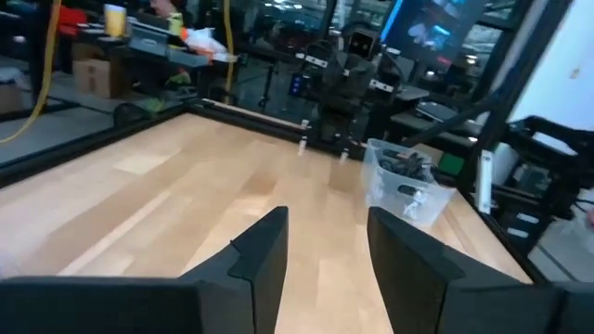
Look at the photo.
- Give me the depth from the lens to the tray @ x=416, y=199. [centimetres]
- About 51.6 cm.
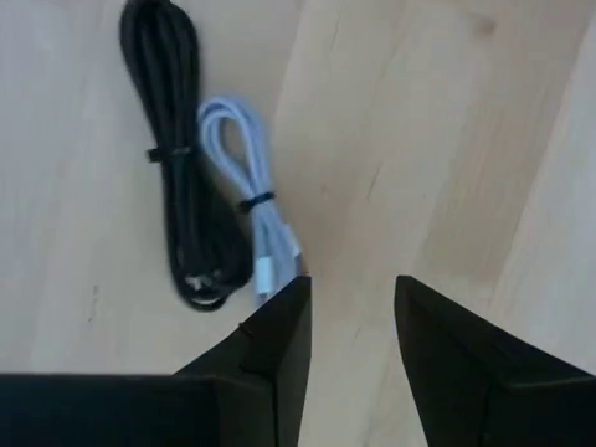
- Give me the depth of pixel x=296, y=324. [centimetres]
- About 8.2 cm.
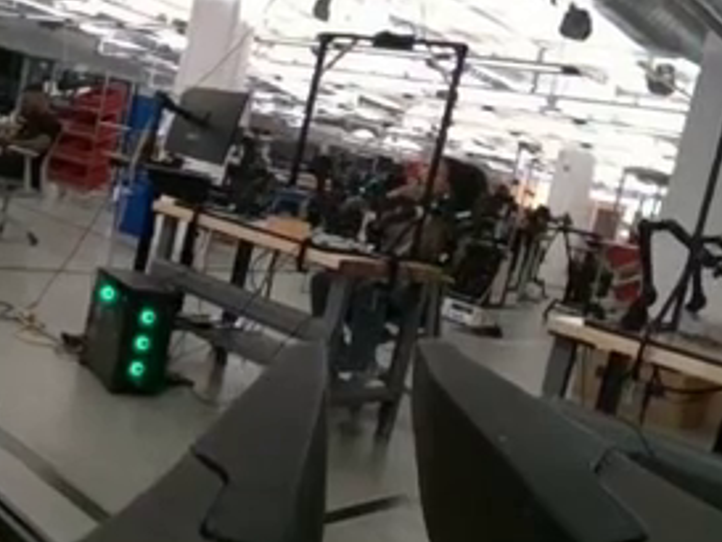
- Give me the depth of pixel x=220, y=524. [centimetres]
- About 6.3 cm.
